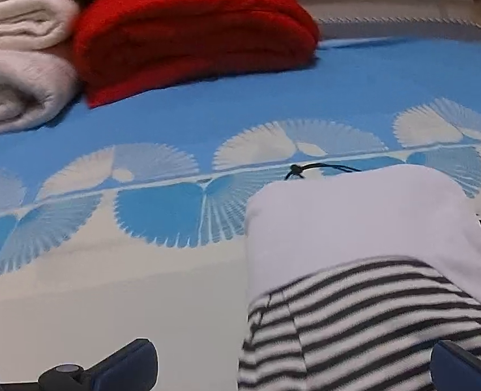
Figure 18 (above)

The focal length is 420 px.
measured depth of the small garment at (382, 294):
30.5 cm.
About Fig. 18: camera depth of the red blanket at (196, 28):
88.0 cm.
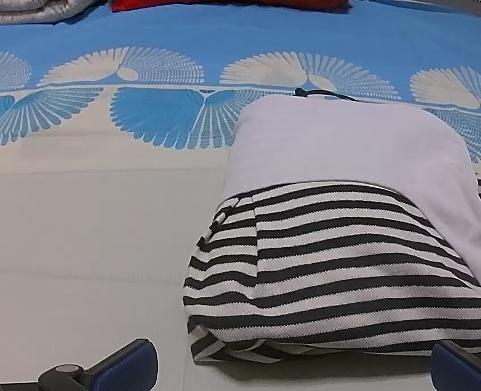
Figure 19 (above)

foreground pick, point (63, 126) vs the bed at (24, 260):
The bed at (24, 260).
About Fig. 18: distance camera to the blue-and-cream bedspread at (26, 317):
43.5 cm.
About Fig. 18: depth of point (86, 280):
47.5 cm.
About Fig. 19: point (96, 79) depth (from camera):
62.5 cm.
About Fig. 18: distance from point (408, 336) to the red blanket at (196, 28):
79.5 cm.
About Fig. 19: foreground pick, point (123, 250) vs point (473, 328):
Point (473, 328).
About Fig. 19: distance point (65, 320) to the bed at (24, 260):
8.6 cm.
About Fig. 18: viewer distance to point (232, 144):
70.5 cm.
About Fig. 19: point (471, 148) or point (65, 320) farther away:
Point (471, 148).
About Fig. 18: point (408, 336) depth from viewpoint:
27.9 cm.
